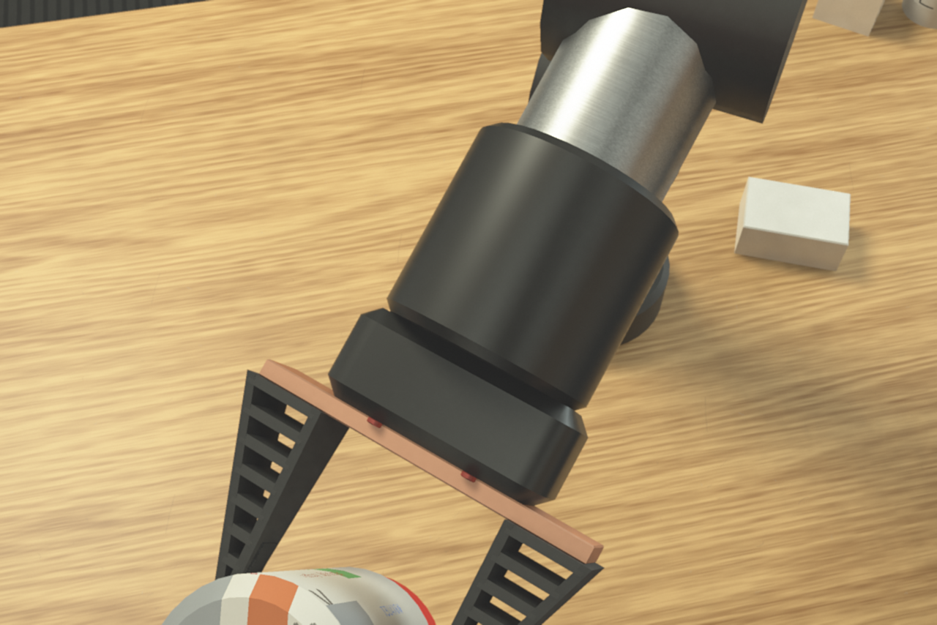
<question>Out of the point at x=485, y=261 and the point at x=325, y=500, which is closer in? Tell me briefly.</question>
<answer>Going with the point at x=485, y=261.</answer>
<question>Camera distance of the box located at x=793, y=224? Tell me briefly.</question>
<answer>Maybe 0.678 meters.</answer>
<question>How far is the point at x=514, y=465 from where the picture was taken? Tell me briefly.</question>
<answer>The point at x=514, y=465 sits about 0.324 meters away.</answer>
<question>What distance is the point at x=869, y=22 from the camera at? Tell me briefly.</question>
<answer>0.802 meters or so.</answer>
